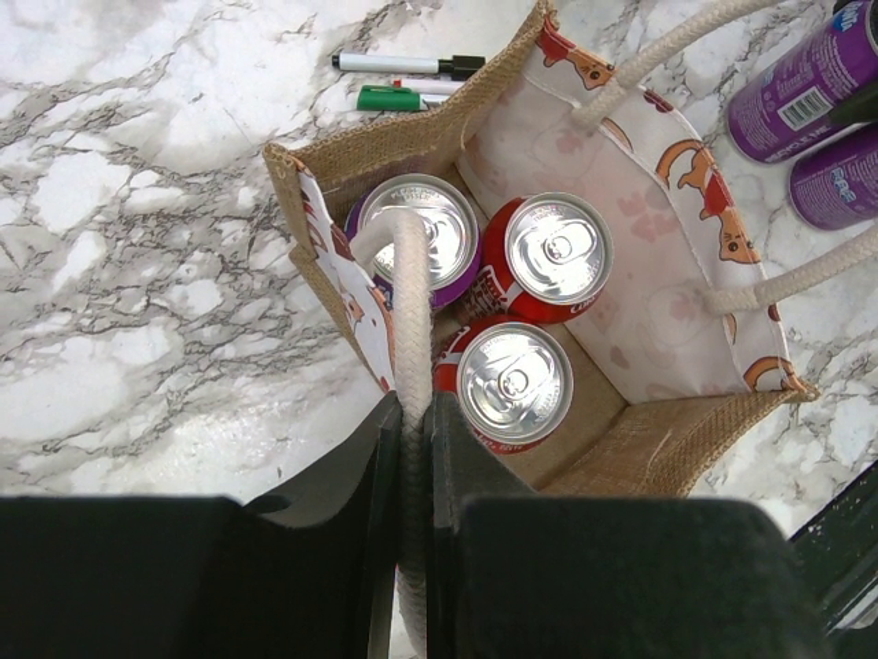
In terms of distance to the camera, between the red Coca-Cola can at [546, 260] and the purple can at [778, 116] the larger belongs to the purple can.
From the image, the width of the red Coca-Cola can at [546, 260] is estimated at six centimetres.
